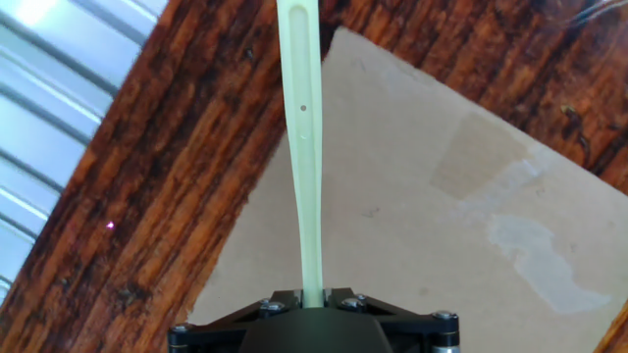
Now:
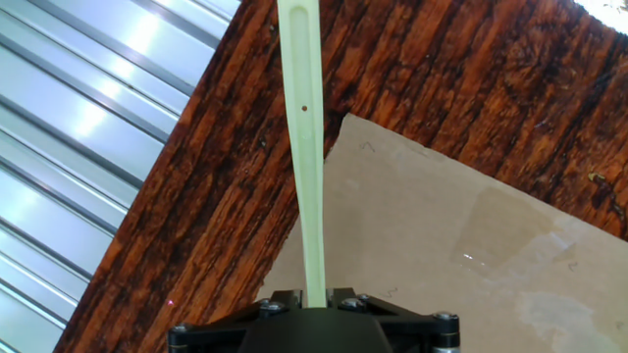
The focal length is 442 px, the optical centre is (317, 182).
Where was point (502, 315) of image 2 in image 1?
[473, 234]
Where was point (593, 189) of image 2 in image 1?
[564, 121]
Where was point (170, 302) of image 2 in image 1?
[149, 217]
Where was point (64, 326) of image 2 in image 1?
[33, 239]
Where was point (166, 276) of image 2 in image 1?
[145, 190]
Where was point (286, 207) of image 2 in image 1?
[271, 124]
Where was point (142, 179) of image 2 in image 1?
[116, 85]
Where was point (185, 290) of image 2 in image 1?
[166, 206]
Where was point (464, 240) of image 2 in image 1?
[444, 164]
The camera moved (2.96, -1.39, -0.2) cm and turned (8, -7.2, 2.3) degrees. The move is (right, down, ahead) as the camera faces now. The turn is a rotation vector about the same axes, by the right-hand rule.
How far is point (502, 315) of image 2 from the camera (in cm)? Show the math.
In image 1: (473, 234)
Lens distortion: small
With the camera's turn undone = (473, 234) rotated by (-8, 7.2, -2.3) degrees = (548, 295)
Shift in x = 548 - 502 = 46 px
Pixels from centre = 548 - 317 = 231 px
Depth = (focal length × move right - pixels from centre × move ahead) / shift = (442 × 2.96 - 231 × (-0.2)) / 46 = (1308.32 - (-46.2)) / 46 = 1354.52 / 46 = 29.4 cm
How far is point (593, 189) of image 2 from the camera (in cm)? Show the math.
In image 1: (564, 121)
Lens distortion: small
With the camera's turn undone = (564, 121) rotated by (-8, 7.2, -2.3) degrees = (638, 169)
Shift in x = 638 - 593 = 45 px
Pixels from centre = 638 - 317 = 321 px
Depth = (focal length × move right - pixels from centre × move ahead) / shift = (442 × 2.96 - 321 × (-0.2)) / 45 = (1308.32 - (-64.2)) / 45 = 1372.52 / 45 = 30.5 cm
